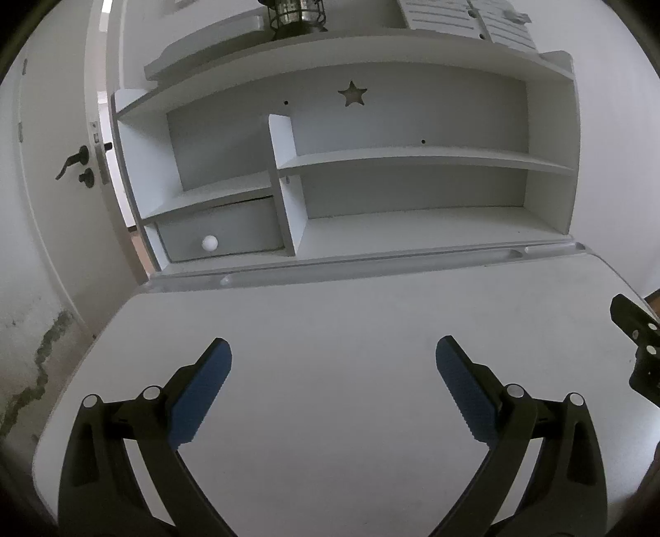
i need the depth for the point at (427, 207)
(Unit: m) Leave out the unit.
0.504

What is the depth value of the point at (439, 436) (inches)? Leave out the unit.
6.1

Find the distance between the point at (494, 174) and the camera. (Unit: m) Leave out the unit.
0.446

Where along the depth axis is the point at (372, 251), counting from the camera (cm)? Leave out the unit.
39.2

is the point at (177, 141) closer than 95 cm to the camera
yes

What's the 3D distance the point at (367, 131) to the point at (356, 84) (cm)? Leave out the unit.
10.1

